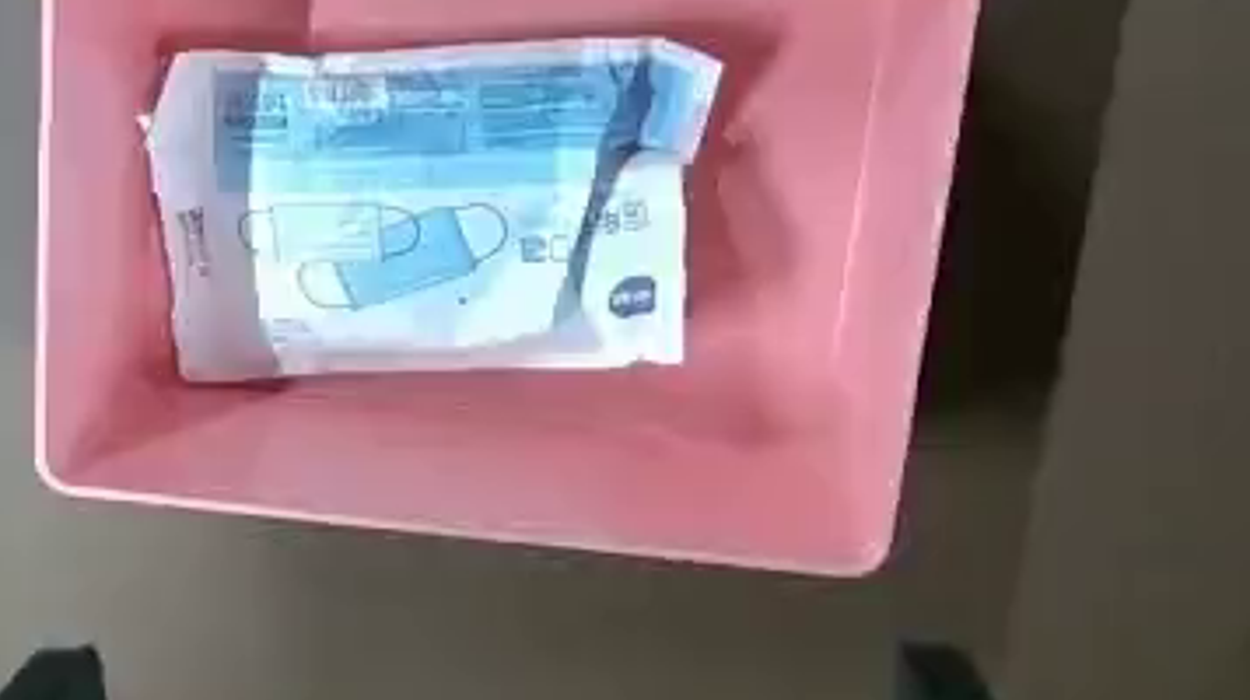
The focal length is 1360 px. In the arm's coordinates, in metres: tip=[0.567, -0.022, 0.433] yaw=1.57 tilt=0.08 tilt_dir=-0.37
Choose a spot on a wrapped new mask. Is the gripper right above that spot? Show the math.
Wrapped new mask: pixel (432, 215)
Going straight down, the gripper lands at: (595, 133)
Offset right in the image ≈ -0.068 m
Offset up in the image ≈ -0.033 m
Image right, in the arm's axes = (cos(yaw), sin(yaw)) = (cos(1.57), sin(1.57)) = (0.001, 1.000)
Image up, in the arm's axes = (-sin(yaw), cos(yaw)) = (-1.000, 0.001)
Move = offset right × image right + offset up × image up = -0.068 × (0.001, 1.000) + (-0.033) × (-1.000, 0.001) = (0.033, -0.068) m
New position = tip + move = (0.567, -0.022) + (0.033, -0.068) = (0.600, -0.090) m
Length of the move = √(0.033² + (-0.068)²) = 0.076 m
Lined up (within 0.02 m)? 0.076 ≥ 0.02, so no
